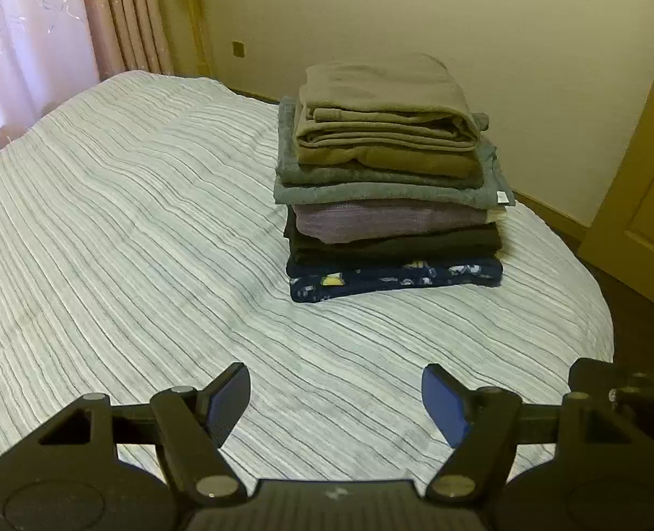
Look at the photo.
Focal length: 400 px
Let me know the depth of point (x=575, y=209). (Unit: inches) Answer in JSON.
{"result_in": 54.3}
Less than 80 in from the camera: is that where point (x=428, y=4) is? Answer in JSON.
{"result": true}
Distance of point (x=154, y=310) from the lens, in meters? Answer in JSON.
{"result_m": 0.527}
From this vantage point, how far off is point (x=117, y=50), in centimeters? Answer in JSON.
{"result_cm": 145.2}
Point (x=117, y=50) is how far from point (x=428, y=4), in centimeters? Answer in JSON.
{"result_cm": 130.7}
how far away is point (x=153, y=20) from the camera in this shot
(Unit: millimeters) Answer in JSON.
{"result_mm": 1510}
